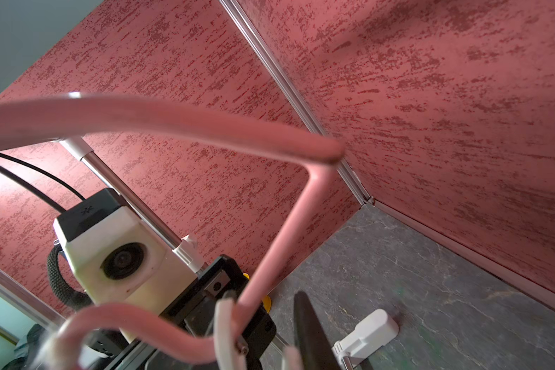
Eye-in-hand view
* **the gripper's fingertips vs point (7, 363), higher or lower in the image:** Higher.
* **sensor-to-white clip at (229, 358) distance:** 6.8 cm.
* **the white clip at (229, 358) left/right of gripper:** Left.
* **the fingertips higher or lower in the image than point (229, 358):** Higher.
